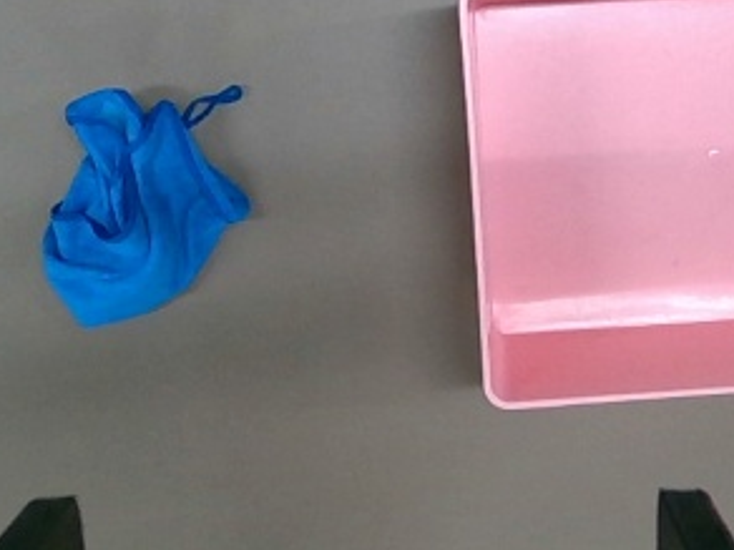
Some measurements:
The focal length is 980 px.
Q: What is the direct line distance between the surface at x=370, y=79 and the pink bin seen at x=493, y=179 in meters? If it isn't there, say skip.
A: 0.101 m.
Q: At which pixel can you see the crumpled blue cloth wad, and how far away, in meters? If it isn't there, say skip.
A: x=142, y=212, 0.606 m
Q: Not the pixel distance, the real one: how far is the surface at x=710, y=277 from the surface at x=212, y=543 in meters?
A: 0.380 m.
